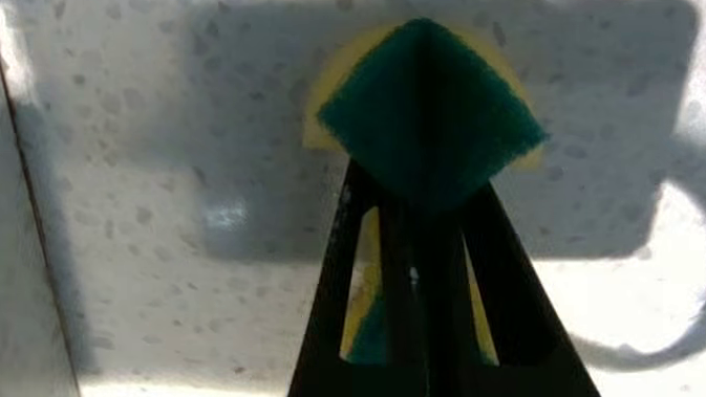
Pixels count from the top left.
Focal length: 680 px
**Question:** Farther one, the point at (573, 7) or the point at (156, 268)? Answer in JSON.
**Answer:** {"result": "point at (156, 268)"}

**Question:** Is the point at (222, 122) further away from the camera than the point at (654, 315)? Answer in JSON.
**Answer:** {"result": false}

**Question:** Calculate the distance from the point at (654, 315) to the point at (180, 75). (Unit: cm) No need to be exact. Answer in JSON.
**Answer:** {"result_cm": 12}

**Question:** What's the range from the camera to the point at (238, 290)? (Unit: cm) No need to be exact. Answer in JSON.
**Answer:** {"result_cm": 16}

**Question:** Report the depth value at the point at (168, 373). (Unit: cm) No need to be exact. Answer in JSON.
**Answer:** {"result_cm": 18}

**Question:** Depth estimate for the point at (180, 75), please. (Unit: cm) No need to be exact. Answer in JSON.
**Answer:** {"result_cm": 14}

